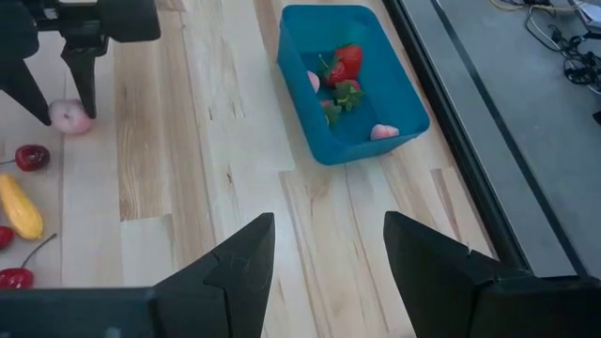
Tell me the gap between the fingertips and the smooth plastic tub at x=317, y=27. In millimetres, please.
about 339 millimetres
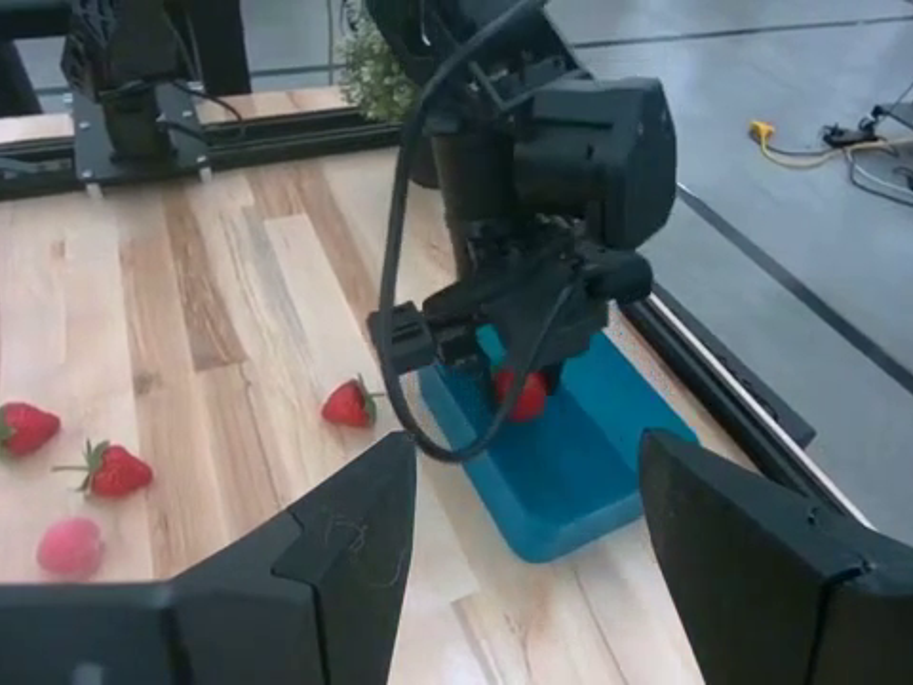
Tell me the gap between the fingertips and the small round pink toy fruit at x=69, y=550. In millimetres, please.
about 346 millimetres
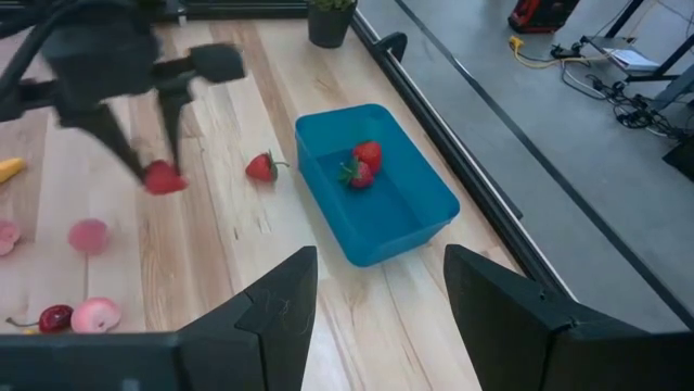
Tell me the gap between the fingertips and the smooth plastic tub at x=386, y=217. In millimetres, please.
about 324 millimetres
